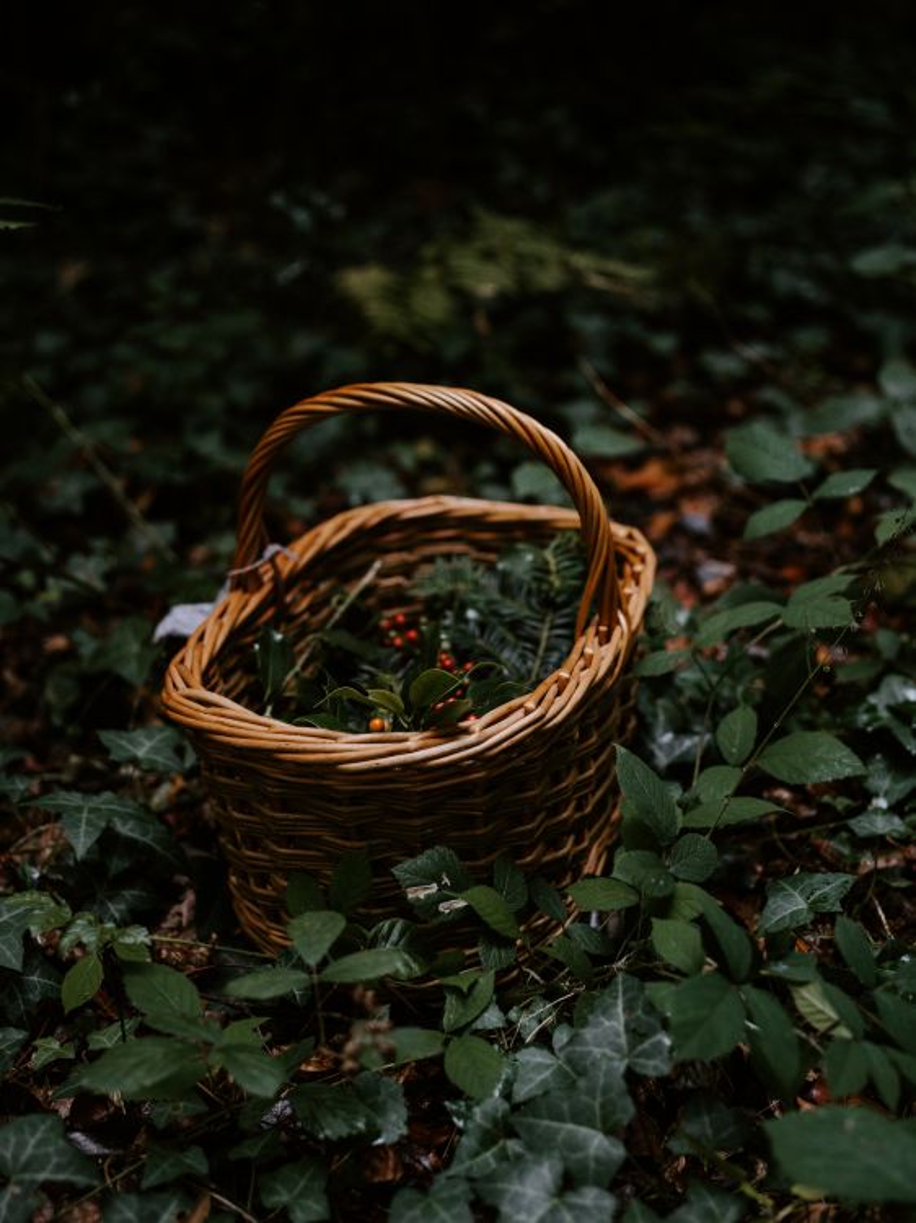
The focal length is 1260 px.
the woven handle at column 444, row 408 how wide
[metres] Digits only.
0.220
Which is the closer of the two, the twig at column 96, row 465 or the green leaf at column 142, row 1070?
green leaf
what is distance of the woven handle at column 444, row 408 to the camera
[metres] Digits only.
0.783
